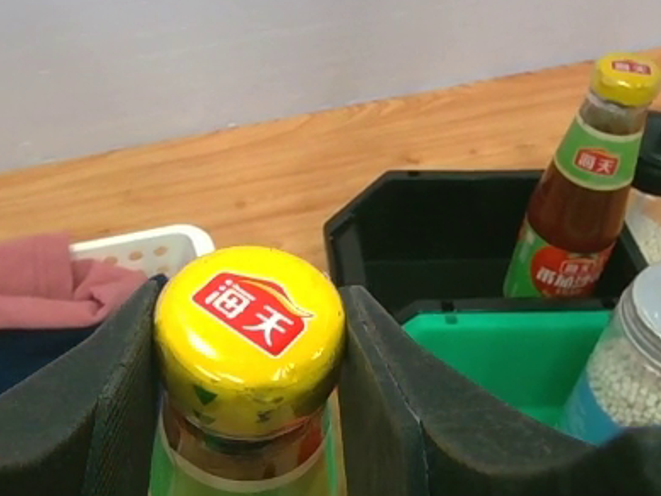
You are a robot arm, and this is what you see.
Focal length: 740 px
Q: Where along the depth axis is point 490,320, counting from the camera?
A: about 40.2 centimeters
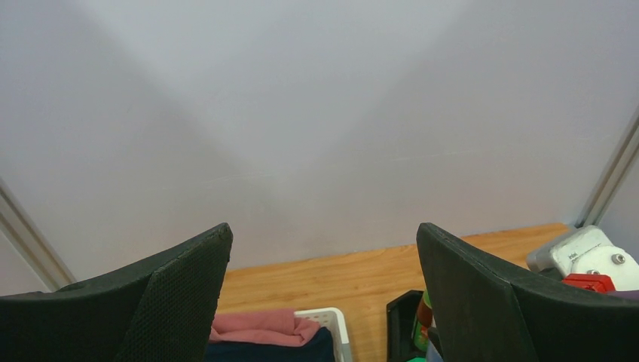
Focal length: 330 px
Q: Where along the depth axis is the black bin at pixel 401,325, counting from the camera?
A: about 58.1 centimeters
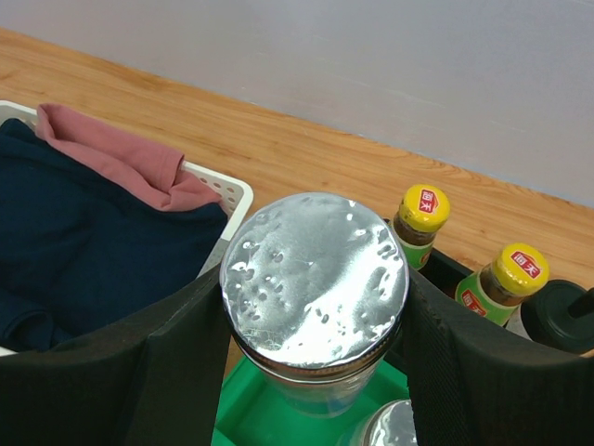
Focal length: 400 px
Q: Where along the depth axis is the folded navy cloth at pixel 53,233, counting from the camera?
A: about 38.2 centimeters
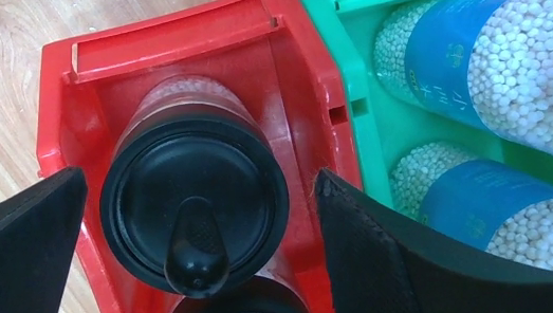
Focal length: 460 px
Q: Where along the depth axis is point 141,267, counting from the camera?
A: about 14.6 centimeters
